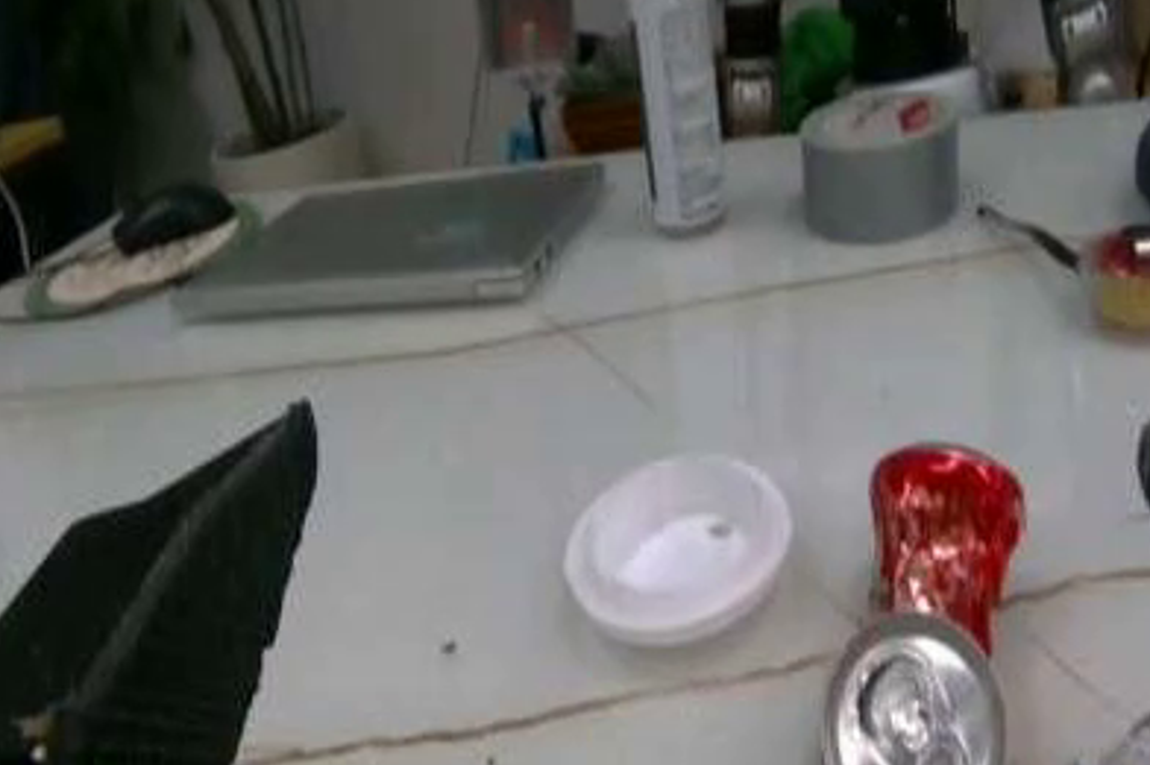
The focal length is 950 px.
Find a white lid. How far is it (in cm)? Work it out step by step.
Position in the image: (676, 552)
Edges: (580, 600), (782, 499)
Apparent span = √((782 − 580)² + (600 − 499)²) = 226 px
Real span ≈ 9.1 cm
Depth = focal length × real span / apparent span = 950 × 9.1 / 226 = 38.3 cm
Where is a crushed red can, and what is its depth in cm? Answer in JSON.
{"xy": [910, 710], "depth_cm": 28.6}
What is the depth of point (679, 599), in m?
0.363
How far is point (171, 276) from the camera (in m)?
0.843
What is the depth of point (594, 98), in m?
2.258
